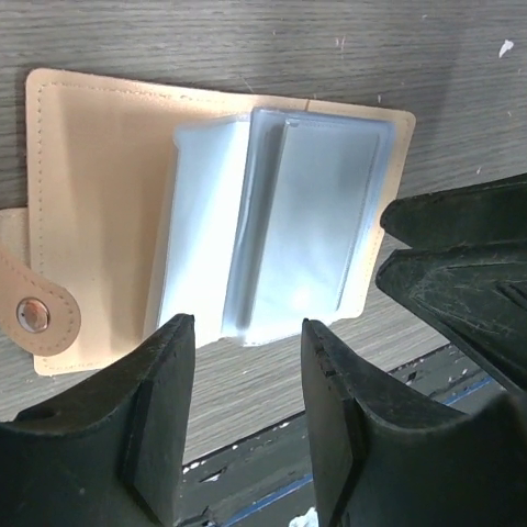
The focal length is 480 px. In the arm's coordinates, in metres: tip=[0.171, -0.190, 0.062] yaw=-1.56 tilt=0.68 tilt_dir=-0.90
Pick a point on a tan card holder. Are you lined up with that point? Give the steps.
Tan card holder: pixel (83, 142)
Going straight down, the gripper lands at: (190, 273)
Offset right in the picture ≈ -0.029 m
Offset up in the picture ≈ 0.051 m
Picture right, in the arm's axes = (cos(yaw), sin(yaw)) = (cos(-1.56), sin(-1.56)) = (0.011, -1.000)
Picture up, in the arm's axes = (-sin(yaw), cos(yaw)) = (1.000, 0.011)
Move = offset right × picture right + offset up × picture up = -0.029 × (0.011, -1.000) + 0.051 × (1.000, 0.011) = (0.051, 0.030) m
Goal = tip + move = (0.171, -0.190) + (0.051, 0.030) = (0.222, -0.160) m
Length of the move = √(0.051² + 0.030²) = 0.059 m
Lined up (within 0.02 m)? 0.059 ≥ 0.02, so no
